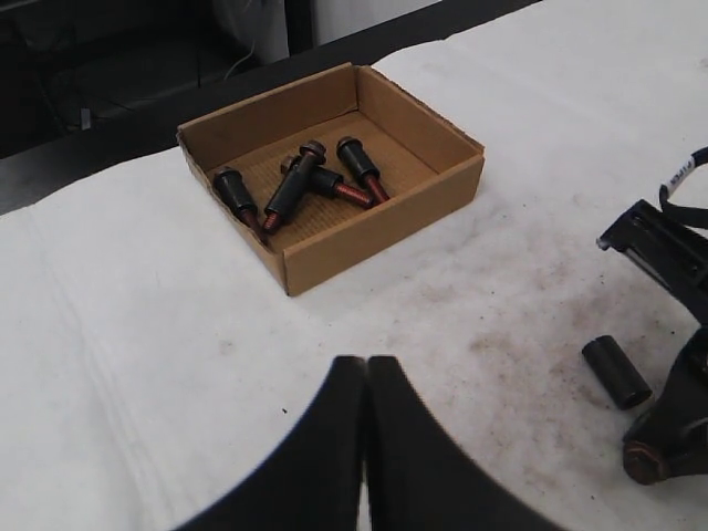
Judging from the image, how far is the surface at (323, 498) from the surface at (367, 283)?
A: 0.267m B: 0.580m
A
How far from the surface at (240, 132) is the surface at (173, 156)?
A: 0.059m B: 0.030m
A
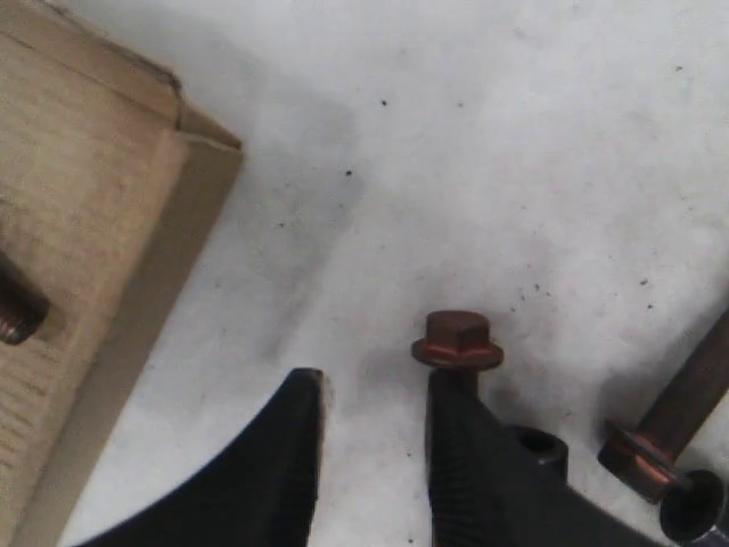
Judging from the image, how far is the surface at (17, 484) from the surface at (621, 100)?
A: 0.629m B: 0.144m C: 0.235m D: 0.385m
B
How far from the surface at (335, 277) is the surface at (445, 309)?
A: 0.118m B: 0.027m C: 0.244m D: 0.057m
B
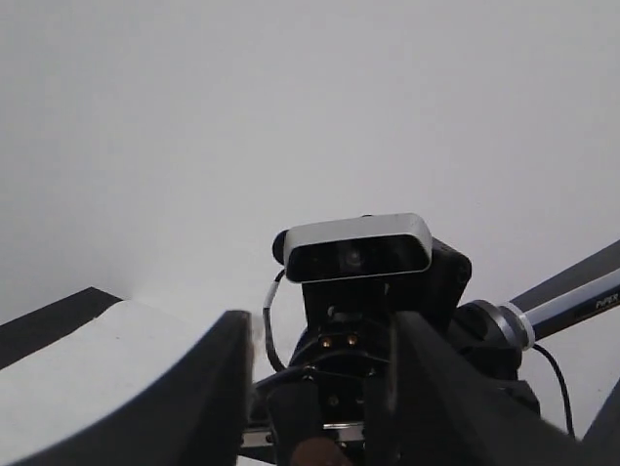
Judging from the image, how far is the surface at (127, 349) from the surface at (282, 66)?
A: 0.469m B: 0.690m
A
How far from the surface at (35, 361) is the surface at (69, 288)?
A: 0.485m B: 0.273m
B
